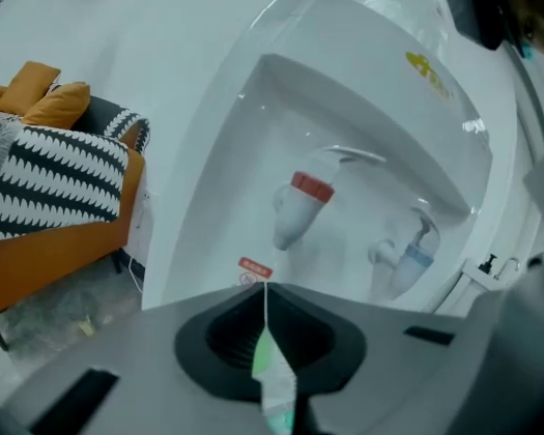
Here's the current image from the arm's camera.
Between the surface at (158, 172) and the surface at (139, 268), the object deeper in the scene is the surface at (139, 268).
The nearer to the camera, of the surface at (137, 179) and the surface at (124, 248), is the surface at (137, 179).
The surface at (158, 94) lies at roughly 36.1 cm from the camera.
Taking depth into account, the surface at (137, 179) and the surface at (140, 219) are 14.4 cm apart.
The surface at (140, 219) sits 46.6 cm from the camera.
The depth of the surface at (155, 179) is 42.9 cm.
